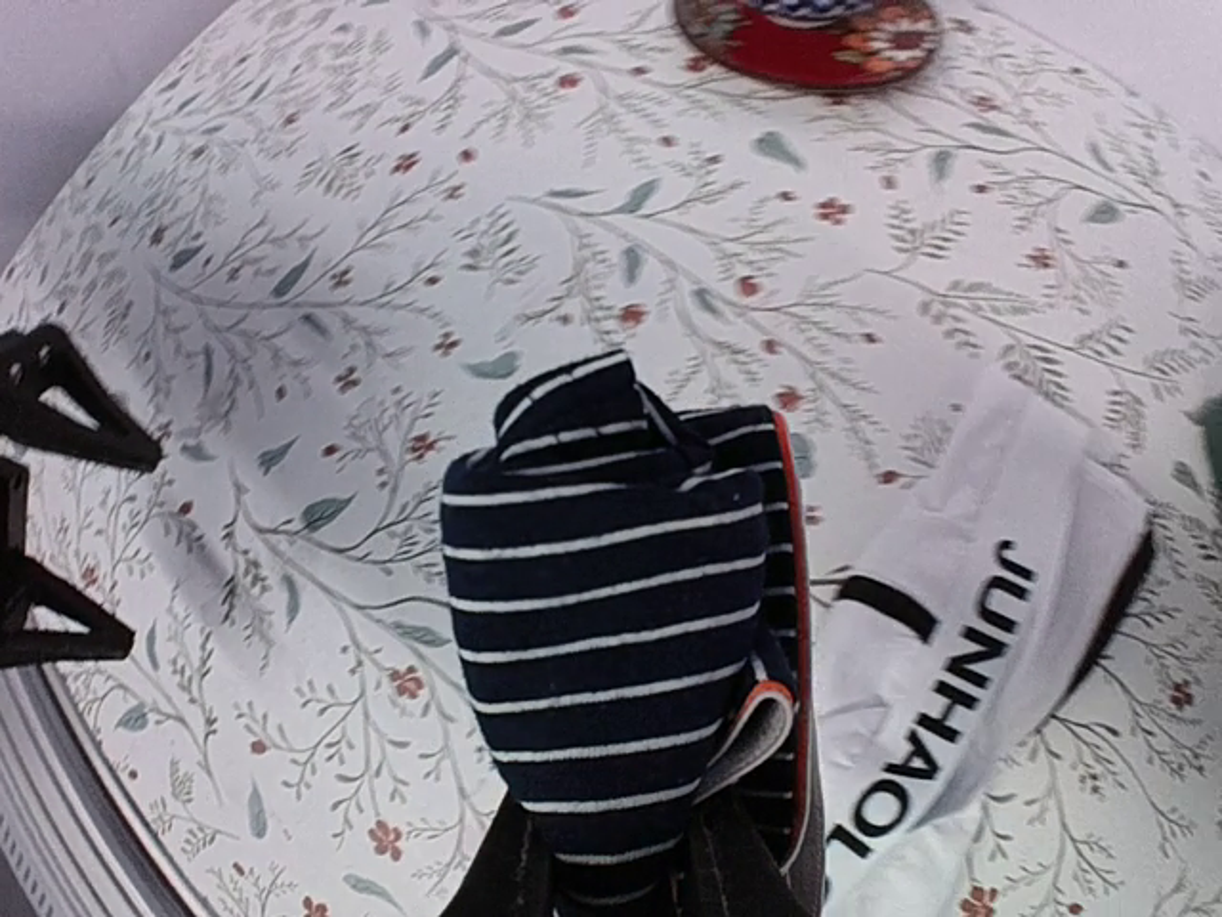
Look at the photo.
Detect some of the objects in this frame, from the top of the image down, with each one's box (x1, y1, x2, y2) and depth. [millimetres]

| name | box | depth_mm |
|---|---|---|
| red plate | [676, 0, 941, 92] | 298 |
| white cloth | [813, 371, 1148, 917] | 197 |

